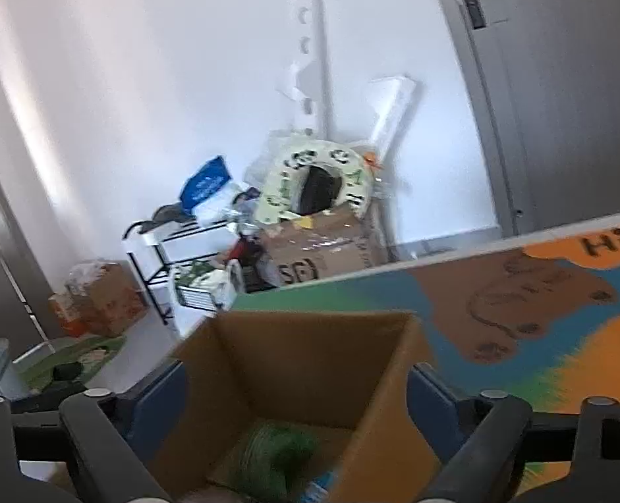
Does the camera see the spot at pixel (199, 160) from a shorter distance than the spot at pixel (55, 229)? Yes.
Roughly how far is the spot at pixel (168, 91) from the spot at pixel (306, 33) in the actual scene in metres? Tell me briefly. Estimated: 0.67 m.
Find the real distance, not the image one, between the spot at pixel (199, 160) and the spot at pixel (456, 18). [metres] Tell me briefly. Estimated: 1.24 m.
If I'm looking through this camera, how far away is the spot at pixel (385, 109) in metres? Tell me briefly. 1.76 m from the camera.
